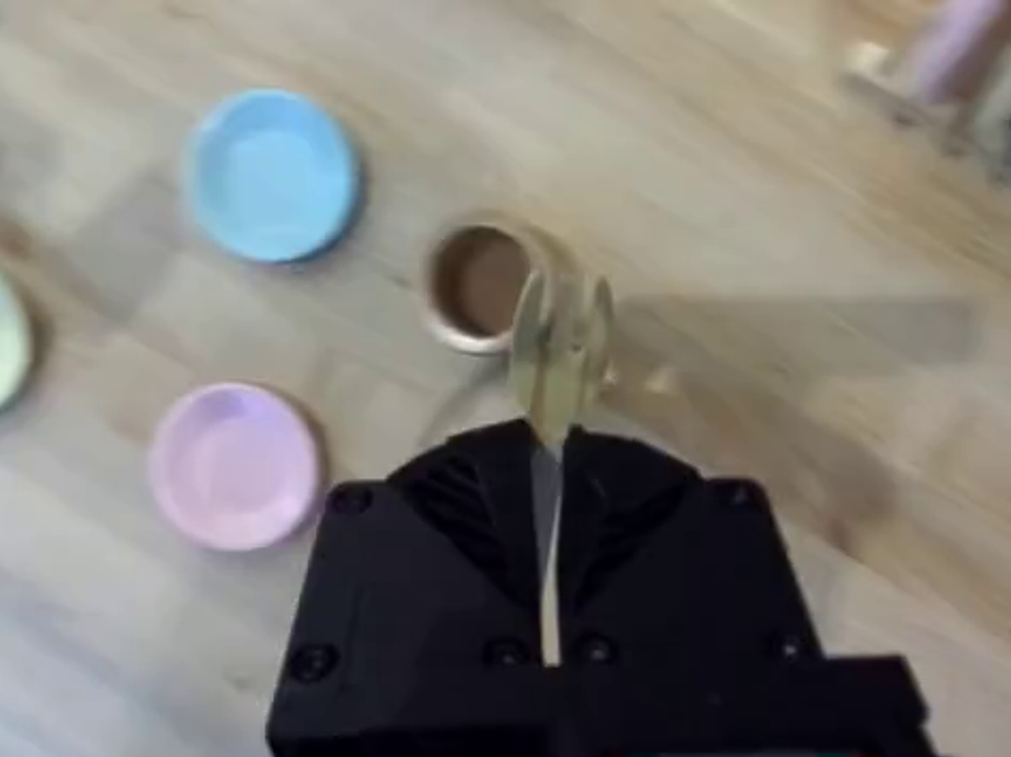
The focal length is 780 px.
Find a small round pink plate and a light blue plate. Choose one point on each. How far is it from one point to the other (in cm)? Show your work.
Small round pink plate: at (234, 452), depth ≈ 37.1 cm
Light blue plate: at (270, 159), depth ≈ 36.7 cm
Gap across the image ≈ 14.0 cm
Depth gap = 37.1 − 36.7 = 0.4 cm
Total distance = √(gap across the image² + depth gap²) = √(14.0² + 0.4²) = 14.0 cm
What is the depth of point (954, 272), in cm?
35.1
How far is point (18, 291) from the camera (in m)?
0.382
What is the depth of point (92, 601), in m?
0.385
